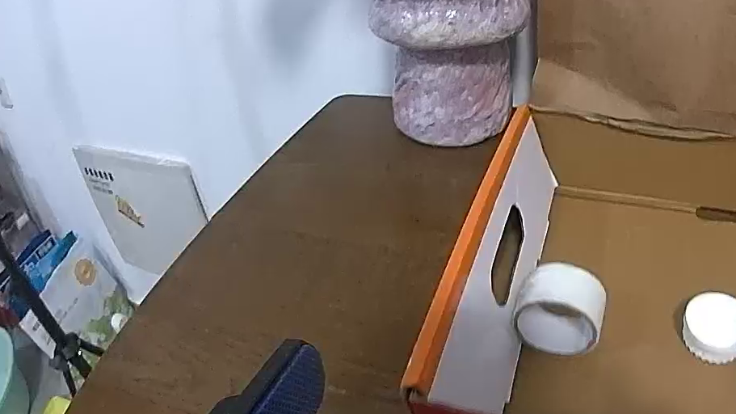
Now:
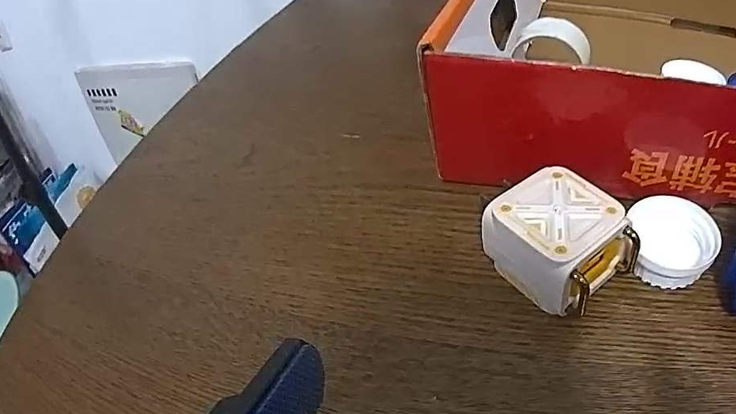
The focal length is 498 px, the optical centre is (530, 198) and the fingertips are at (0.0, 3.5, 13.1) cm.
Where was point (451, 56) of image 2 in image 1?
[443, 406]
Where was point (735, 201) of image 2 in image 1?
out of view
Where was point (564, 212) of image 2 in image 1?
out of view
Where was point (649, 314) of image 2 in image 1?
out of view
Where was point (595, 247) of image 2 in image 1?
out of view
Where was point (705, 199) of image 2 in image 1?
out of view
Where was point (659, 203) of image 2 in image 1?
out of view
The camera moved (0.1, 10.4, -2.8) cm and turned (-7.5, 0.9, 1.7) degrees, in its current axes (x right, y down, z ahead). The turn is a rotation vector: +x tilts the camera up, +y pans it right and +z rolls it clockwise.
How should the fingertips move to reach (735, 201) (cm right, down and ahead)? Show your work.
Match in image 1: out of view, so can't triangulate
Estimated depth ≈ 21.7 cm
Right of the camera ≈ 9.5 cm
Down from the camera ≈ 0.2 cm
From the fingertips = (right, down, depth) - fingertips = (9.5, 0.2, 21.7) - (0.0, 3.5, 13.1) = (9.5, -3.3, 8.6) cm
Would the fingertips close on that exact spot? no
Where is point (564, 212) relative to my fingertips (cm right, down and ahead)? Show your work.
Match in image 1: out of view, so can't triangulate
Estimated depth ≈ 17.8 cm
Right of the camera = (x - centre x) * depth / focal length = (564 - 530) * 17.8 / 498 = 1.2 cm
Down from the camera = (y - centre y) * depth / focal length = (212 - 198) * 17.8 / 498 = 0.5 cm
From the fingertips = (right, down, depth) - fingertips = (1.2, 0.5, 17.8) - (0.0, 3.5, 13.1) = (1.2, -3.0, 4.7) cm
Would the fingertips close on that exact spot? no
